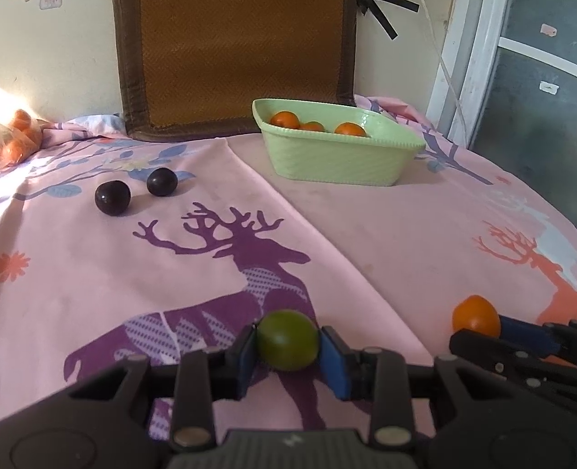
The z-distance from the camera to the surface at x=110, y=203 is 22.9 cm.
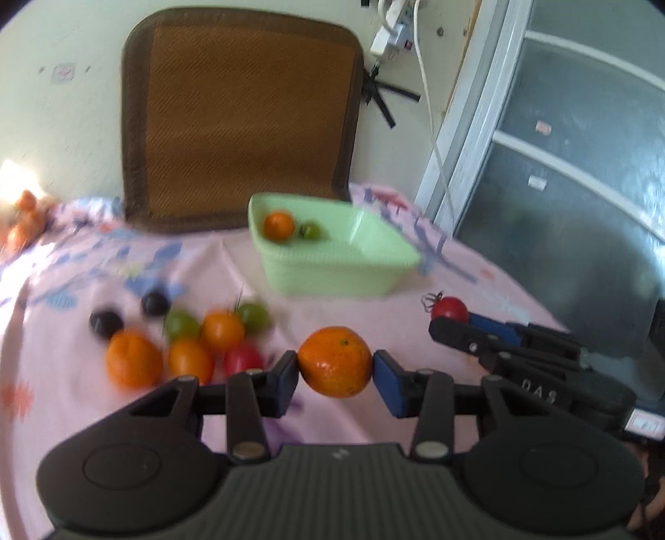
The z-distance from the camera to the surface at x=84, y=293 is 20.7 cm.
